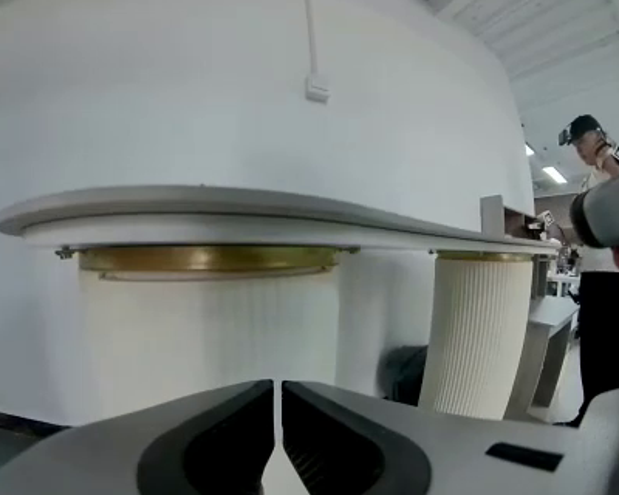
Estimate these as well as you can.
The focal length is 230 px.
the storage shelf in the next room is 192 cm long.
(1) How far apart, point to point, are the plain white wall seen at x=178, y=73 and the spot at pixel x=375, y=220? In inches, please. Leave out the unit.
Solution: 35.3
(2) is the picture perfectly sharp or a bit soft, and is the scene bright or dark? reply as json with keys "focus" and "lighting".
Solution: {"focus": "a bit soft", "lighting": "bright"}
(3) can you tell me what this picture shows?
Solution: a wide-angle view from a gripper of a white counter on cream columns with gold bands, against a white wall, with a person in a cap off to the right.
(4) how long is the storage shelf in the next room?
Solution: the storage shelf is 192 cm long.
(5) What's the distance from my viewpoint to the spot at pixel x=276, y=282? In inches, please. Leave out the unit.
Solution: 8.0
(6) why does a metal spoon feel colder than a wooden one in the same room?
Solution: metal conducts heat away from your hand faster than wood does.
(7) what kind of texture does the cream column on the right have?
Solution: vertical ridges
